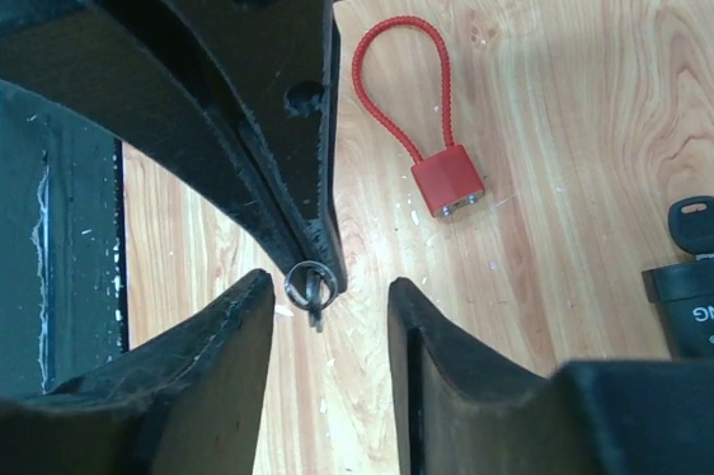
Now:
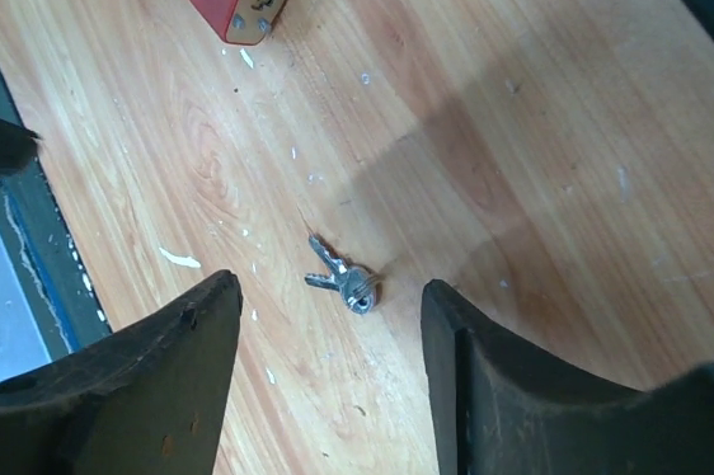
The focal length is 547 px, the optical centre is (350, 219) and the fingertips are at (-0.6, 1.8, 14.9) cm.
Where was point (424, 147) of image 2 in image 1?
[514, 311]
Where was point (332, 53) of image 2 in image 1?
[478, 245]
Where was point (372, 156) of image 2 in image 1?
[479, 303]
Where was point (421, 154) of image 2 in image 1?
[510, 313]
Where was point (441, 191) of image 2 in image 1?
[514, 334]
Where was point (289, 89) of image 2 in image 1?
[438, 247]
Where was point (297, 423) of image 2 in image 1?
[332, 444]
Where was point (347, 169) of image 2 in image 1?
[459, 302]
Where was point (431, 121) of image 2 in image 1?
[523, 301]
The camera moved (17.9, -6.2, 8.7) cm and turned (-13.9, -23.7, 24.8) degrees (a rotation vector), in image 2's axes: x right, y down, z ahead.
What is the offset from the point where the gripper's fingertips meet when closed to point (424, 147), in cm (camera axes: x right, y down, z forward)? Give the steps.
In image 1: (514, 311)
Lens distortion: small
With the camera's turn undone = (514, 311) rotated by (13.9, 23.7, -24.8) degrees = (811, 30)
Disparity in x = 811 - 424 = 387 px
Pixels from centre = 811 - 350 = 461 px
Depth = (focal length · move right - pixels from centre · move ahead) / disparity = (547 · 17.9 - 461 · 8.7) / 387 = (9791.3 - 4010.7) / 387 = 5780.6 / 387 = 14.9 cm
Right of the camera = (x - centre x) · depth / focal length = (424 - 350) · 14.9 / 547 = 2.0 cm
Down from the camera = (y - centre y) · depth / focal length = (147 - 219) · 14.9 / 547 = -2.0 cm
Offset = (right, down, depth) - fingertips = (2.0, -2.0, 14.9) - (-0.6, 1.8, 14.9) = (2.6, -3.8, 0.0) cm
Between the fingers? no
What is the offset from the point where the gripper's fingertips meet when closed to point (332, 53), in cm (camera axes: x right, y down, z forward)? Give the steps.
In image 1: (478, 245)
Lens distortion: small
With the camera's turn undone = (478, 245) rotated by (13.9, 23.7, -24.8) degrees = (729, -25)
Disparity in x = 729 - 332 = 397 px
Pixels from centre = 729 - 350 = 379 px
Depth = (focal length · move right - pixels from centre · move ahead) / disparity = (547 · 17.9 - 379 · 8.7) / 397 = (9791.3 - 3297.3) / 397 = 6494 / 397 = 16.4 cm
Right of the camera = (x - centre x) · depth / focal length = (332 - 350) · 16.4 / 547 = -0.5 cm
Down from the camera = (y - centre y) · depth / focal length = (53 - 219) · 16.4 / 547 = -5.0 cm
Offset = (right, down, depth) - fingertips = (-0.5, -5.0, 16.4) - (-0.6, 1.8, 14.9) = (0.1, -6.8, 1.5) cm
Between the fingers? no
